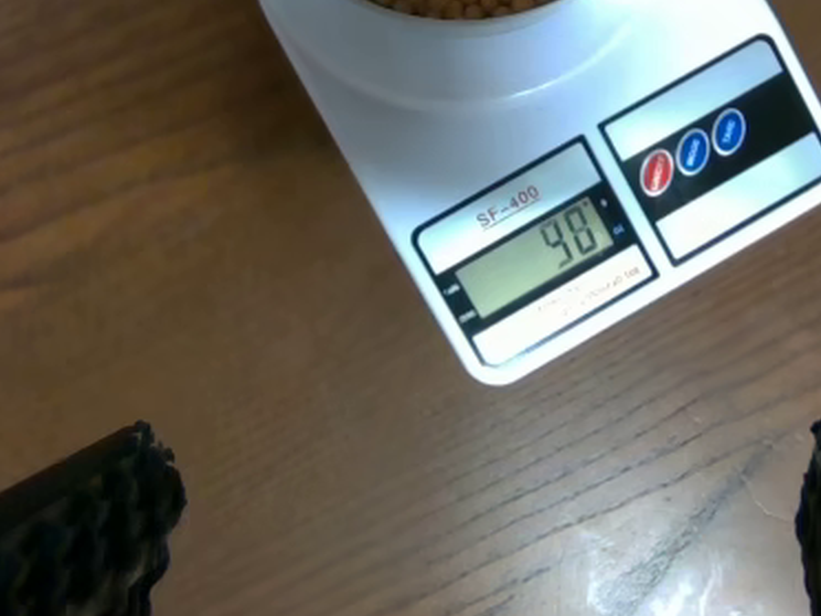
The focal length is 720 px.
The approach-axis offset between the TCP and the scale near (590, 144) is sixteen centimetres.
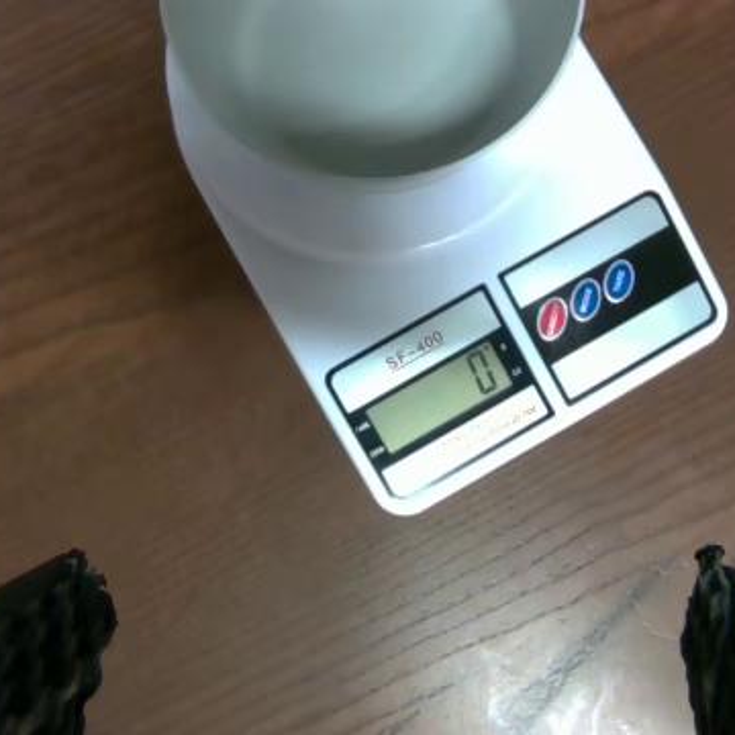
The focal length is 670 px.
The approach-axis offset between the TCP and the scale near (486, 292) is sixteen centimetres.
